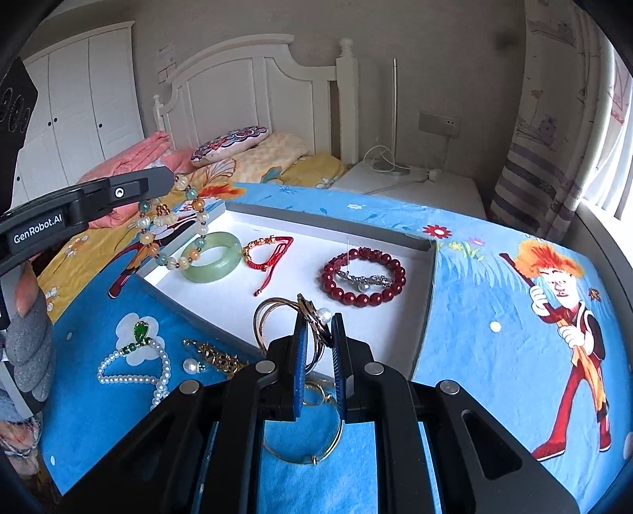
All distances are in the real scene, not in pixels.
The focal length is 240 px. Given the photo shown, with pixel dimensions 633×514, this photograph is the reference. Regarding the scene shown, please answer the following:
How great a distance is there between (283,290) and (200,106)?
151.9cm

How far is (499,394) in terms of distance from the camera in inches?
5.28

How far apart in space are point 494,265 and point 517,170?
1.757 feet

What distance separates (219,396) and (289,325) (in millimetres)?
138

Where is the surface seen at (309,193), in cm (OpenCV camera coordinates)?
(-1.5, -11.6, 40.4)

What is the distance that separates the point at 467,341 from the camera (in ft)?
0.58

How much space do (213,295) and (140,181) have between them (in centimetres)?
15.3

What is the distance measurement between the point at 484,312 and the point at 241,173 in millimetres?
840

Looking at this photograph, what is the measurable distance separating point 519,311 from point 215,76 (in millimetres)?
1566

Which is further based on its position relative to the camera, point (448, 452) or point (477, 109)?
point (477, 109)

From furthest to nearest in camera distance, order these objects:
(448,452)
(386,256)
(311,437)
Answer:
(386,256), (311,437), (448,452)

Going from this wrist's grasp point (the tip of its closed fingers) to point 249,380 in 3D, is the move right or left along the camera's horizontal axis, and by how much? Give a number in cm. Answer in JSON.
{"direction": "left", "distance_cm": 2.4}

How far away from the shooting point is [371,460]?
0.12 m

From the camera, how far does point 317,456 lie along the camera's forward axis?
0.12 meters

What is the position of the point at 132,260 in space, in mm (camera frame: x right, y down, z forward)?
(-289, -2, 299)

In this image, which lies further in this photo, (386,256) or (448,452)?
(386,256)

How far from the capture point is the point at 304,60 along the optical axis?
2.699ft

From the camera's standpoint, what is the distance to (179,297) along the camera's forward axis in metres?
0.24

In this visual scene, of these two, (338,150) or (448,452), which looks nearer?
(448,452)

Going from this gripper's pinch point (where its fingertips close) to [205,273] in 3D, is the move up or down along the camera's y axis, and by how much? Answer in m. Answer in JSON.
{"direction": "up", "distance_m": 0.024}

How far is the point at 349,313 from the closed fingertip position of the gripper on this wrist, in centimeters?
8.6

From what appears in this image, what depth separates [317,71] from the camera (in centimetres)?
81.0

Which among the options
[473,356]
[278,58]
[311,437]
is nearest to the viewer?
[311,437]

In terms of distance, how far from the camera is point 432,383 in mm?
155

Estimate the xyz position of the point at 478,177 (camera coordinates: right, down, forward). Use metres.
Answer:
(0.681, -0.359, 0.833)

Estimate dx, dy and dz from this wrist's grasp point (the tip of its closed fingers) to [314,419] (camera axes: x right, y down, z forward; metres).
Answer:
(-0.004, 0.073, 0.015)

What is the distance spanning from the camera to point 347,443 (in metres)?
0.13
